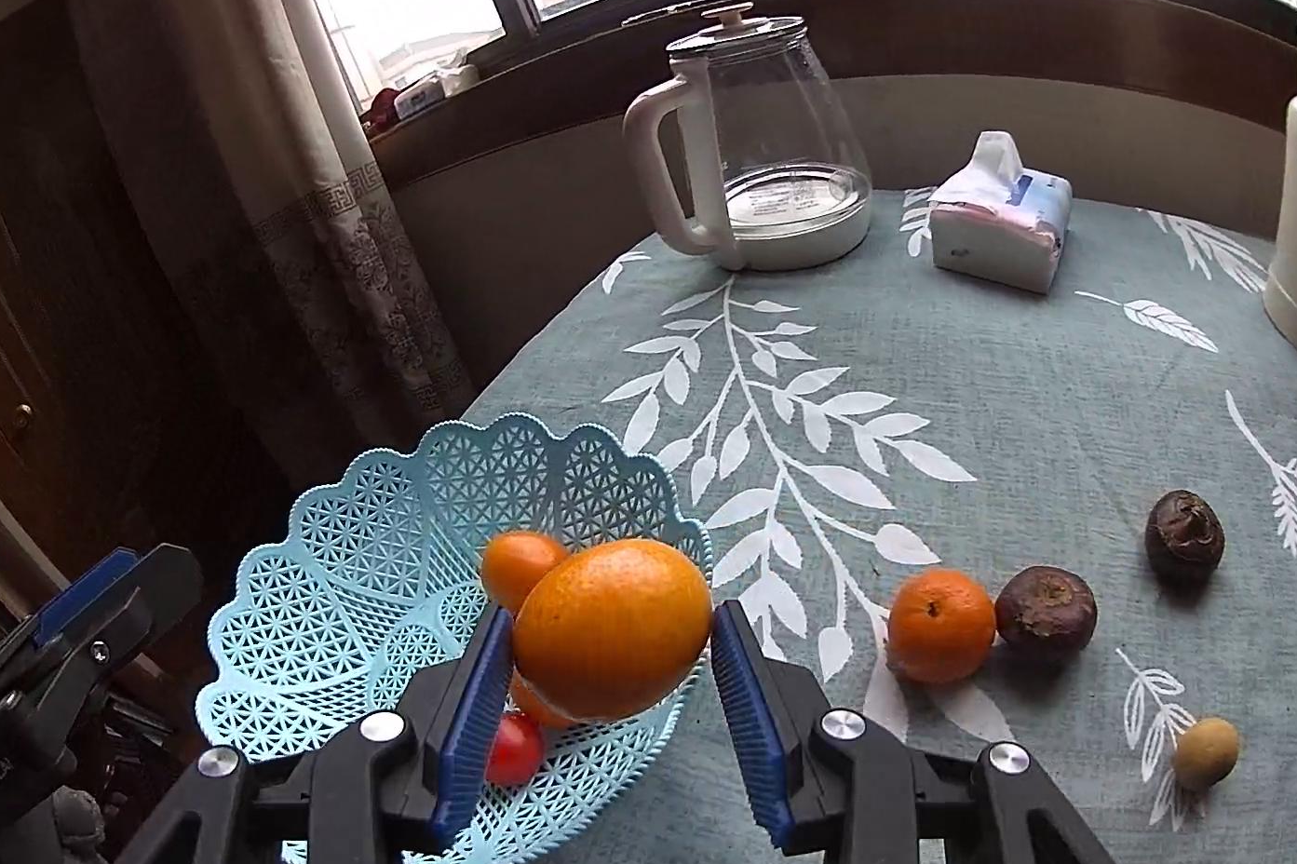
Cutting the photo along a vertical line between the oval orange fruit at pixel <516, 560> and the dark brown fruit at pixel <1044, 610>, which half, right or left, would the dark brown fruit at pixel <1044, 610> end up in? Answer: Right
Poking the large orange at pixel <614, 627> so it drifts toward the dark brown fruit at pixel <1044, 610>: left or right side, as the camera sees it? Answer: Left
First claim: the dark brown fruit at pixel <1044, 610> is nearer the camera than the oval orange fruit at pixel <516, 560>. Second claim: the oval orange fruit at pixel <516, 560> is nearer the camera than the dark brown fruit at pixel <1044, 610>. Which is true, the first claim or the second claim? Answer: The first claim
